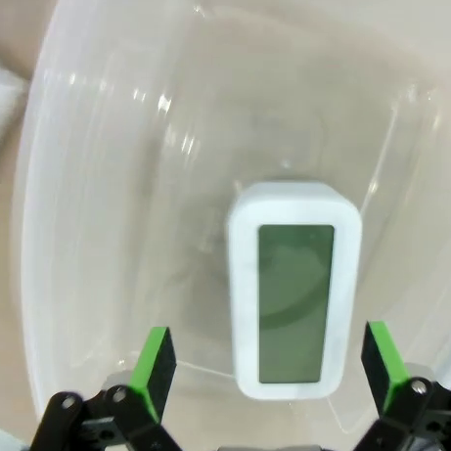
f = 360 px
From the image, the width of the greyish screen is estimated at 4.0 cm.
